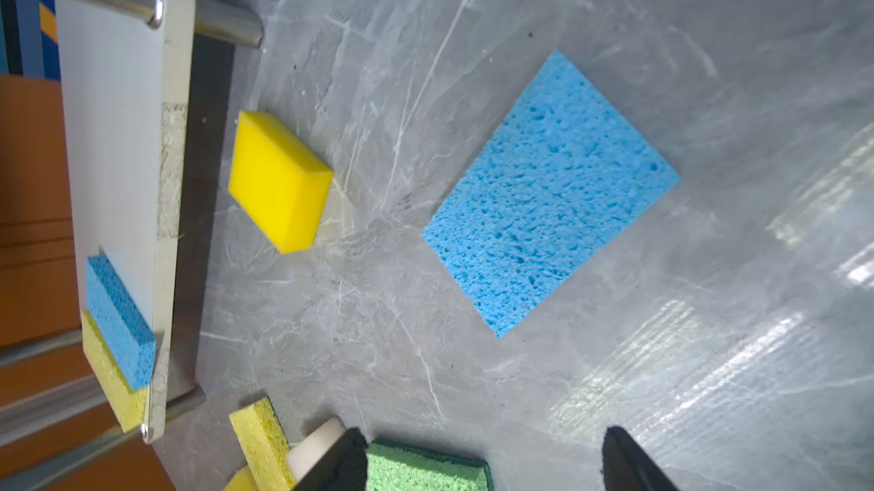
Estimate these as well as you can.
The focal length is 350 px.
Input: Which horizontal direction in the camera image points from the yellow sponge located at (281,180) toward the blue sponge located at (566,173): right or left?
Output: Right
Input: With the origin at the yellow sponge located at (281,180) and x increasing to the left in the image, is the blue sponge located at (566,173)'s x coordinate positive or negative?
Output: Negative
